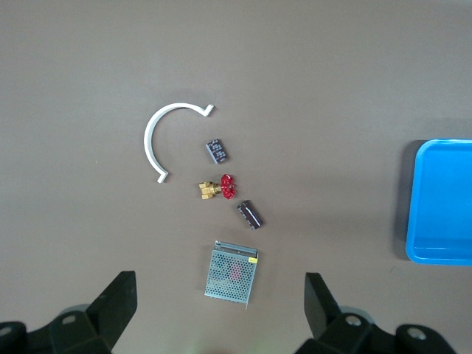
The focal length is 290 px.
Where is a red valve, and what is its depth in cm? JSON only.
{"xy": [228, 187], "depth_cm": 58.6}
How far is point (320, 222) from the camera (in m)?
0.631
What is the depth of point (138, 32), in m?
0.590
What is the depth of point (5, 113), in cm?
63.0
